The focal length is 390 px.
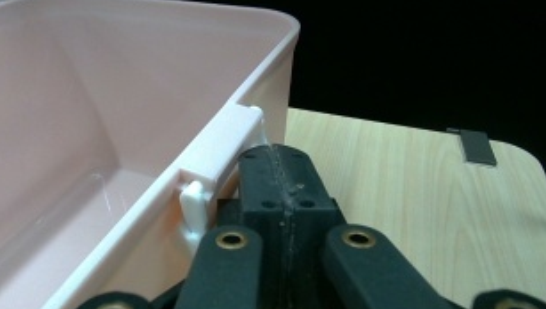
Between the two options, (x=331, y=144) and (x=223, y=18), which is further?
(x=331, y=144)

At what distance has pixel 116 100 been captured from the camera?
24.8 cm

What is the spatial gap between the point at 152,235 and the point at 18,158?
190 mm

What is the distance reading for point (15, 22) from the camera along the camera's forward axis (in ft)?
0.649

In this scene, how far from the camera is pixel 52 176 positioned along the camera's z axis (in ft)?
0.801

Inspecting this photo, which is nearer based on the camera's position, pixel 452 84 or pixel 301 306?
pixel 301 306

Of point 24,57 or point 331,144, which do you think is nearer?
point 24,57

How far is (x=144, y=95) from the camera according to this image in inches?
9.34

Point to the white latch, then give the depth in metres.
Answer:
[223, 146], 0.088 metres

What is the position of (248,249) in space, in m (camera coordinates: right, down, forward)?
(-0.004, 0.016, 0.066)

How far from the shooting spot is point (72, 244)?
0.224 meters

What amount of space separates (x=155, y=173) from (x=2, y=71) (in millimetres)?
115

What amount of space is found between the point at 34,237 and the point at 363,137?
0.255 metres

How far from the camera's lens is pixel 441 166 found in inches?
12.02

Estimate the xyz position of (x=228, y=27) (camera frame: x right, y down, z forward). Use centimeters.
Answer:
(-2.3, -6.5, 19.4)

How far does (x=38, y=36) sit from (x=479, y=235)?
0.293 metres

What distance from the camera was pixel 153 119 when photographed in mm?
246

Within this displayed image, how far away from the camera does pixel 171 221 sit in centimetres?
8.2
